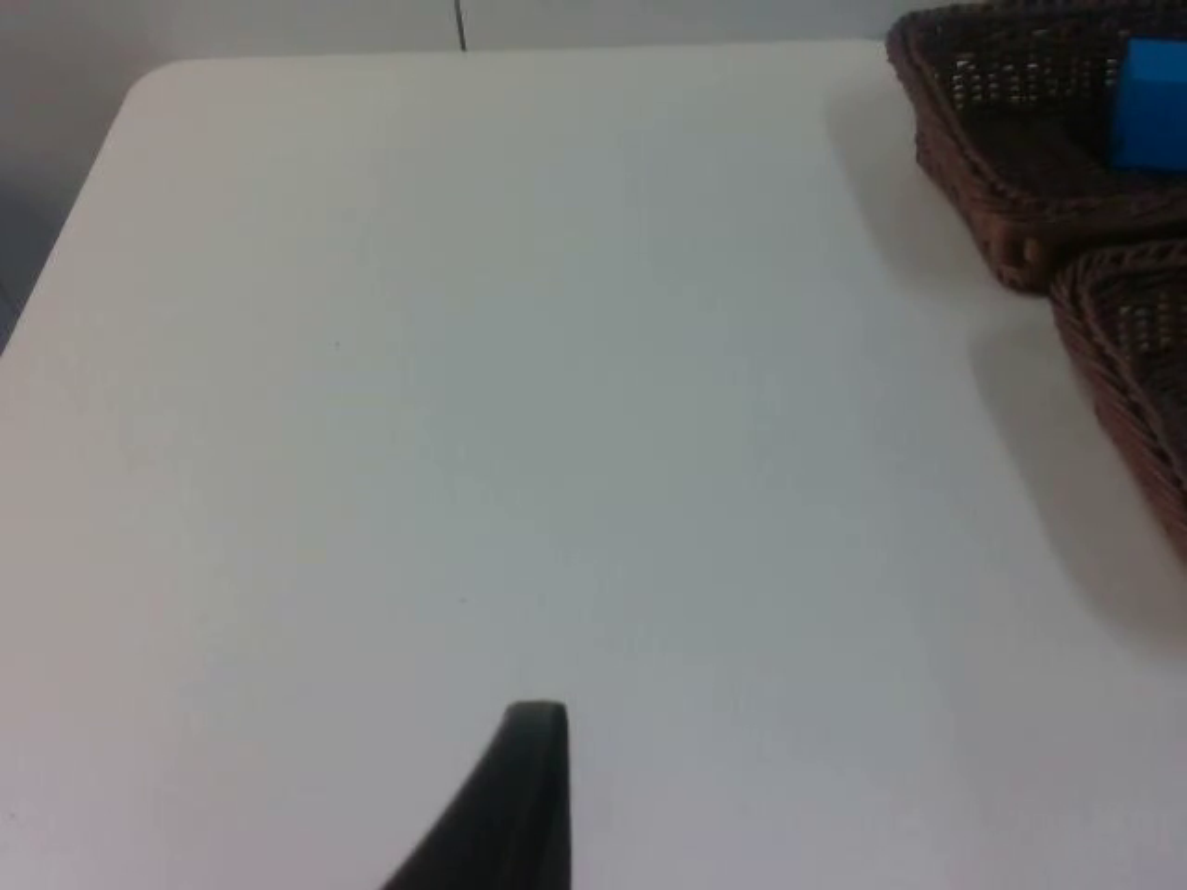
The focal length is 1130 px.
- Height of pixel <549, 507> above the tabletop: 0.000 m
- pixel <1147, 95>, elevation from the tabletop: 0.064 m
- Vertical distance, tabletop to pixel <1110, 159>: 0.024 m
